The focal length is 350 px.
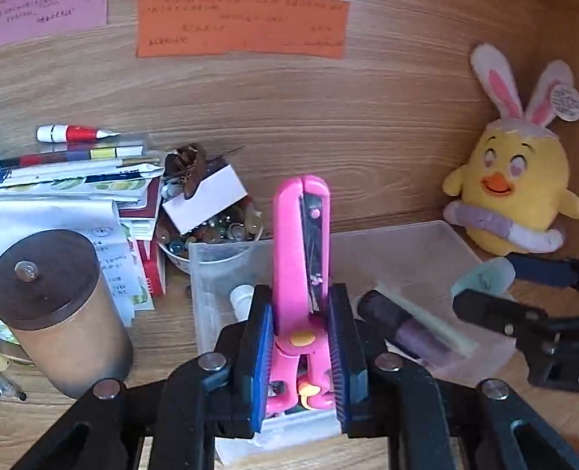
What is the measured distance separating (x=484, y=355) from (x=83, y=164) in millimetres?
342

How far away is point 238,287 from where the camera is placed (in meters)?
0.313

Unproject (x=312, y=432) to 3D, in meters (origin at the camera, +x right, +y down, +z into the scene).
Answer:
(0.015, 0.137, 0.213)

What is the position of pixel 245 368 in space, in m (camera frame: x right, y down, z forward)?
(-0.011, 0.033, 0.082)

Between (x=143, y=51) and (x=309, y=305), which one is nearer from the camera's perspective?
(x=309, y=305)

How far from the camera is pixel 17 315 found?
0.159m

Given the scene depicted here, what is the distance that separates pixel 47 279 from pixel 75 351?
51mm

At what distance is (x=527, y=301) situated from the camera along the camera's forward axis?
35.2cm

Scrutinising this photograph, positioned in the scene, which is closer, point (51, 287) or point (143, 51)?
point (51, 287)

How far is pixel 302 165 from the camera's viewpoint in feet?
1.302

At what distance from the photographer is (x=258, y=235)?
1.117 ft

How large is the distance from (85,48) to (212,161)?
171mm

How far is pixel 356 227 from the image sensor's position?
18.41 inches

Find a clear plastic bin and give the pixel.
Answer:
[416, 238]

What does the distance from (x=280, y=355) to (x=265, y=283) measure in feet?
0.694

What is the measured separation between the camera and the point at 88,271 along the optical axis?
0.640 ft

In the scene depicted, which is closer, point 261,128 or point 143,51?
point 143,51

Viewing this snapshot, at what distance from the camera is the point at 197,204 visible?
30.3cm

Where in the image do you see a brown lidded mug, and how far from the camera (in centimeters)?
(59, 312), 17.1 centimeters

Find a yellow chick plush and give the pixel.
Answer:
(518, 187)
